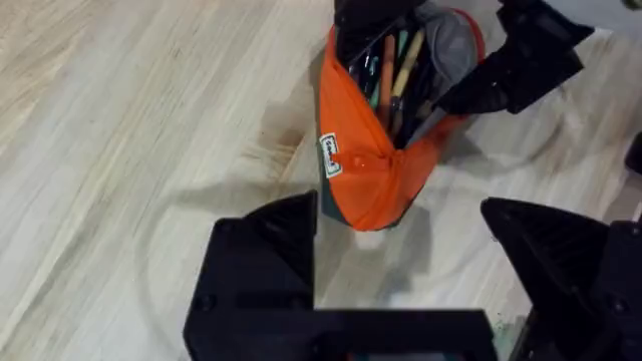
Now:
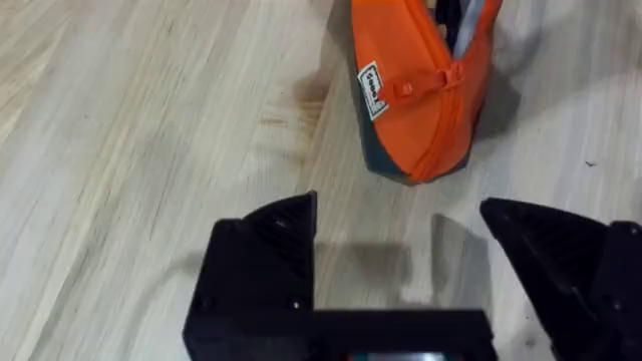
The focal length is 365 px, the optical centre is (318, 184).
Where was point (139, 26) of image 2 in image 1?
[149, 46]
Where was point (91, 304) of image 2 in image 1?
[78, 281]
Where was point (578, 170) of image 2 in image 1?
[483, 242]
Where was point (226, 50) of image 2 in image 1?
[222, 85]
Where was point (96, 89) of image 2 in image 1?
[104, 98]
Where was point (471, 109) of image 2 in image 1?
[402, 195]
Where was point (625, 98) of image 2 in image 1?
[536, 190]
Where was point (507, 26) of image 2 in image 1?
hidden
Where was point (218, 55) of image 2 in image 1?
[214, 88]
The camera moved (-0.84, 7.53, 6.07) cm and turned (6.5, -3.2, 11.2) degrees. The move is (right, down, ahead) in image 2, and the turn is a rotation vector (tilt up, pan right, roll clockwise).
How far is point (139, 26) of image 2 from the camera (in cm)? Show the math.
In image 1: (149, 46)
Lens distortion: small
Without the rotation = (149, 46) rotated by (-6.5, 3.2, -11.2) degrees = (159, 125)
Shift in y = 125 - 26 = 99 px
Pixels from centre = 125 - 184 = -59 px
Depth = (focal length * move down - pixels from centre * move ahead) / shift = (365 * 7.53 - (-59) * 6.07) / 99 = (2748.45 - (-358.13)) / 99 = 3106.58 / 99 = 31.4 cm
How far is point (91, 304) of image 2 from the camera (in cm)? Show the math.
In image 1: (78, 281)
Lens distortion: small
Without the rotation = (78, 281) rotated by (-6.5, 3.2, -11.2) degrees = (124, 367)
Shift in y = 367 - 304 = 63 px
Pixels from centre = 367 - 184 = 183 px
Depth = (focal length * move down - pixels from centre * move ahead) / shift = (365 * 7.53 - 183 * 6.07) / 63 = (2748.45 - 1110.81) / 63 = 1637.64 / 63 = 26.0 cm
